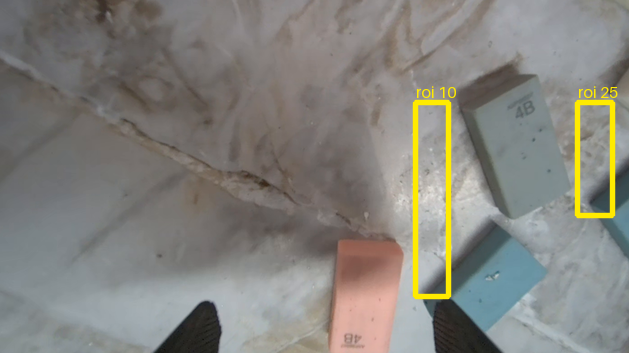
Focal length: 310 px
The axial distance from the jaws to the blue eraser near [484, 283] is 2.2 centimeters.
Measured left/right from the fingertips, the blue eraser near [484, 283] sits 6.2 centimeters right.
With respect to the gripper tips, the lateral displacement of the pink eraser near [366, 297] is 1.5 centimeters right.
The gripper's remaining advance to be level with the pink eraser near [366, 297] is 1.8 centimeters.
